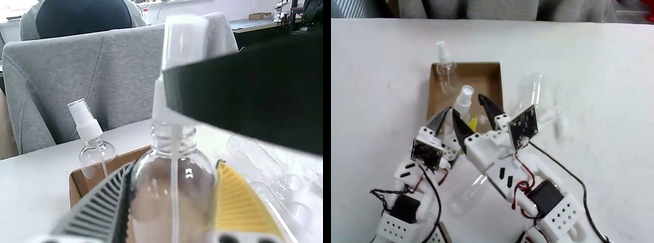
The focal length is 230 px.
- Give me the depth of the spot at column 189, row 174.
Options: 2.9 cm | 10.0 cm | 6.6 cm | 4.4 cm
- 10.0 cm
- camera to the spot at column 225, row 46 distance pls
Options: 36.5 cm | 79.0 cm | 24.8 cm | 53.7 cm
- 53.7 cm
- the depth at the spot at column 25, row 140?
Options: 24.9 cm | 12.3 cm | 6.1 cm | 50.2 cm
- 50.2 cm
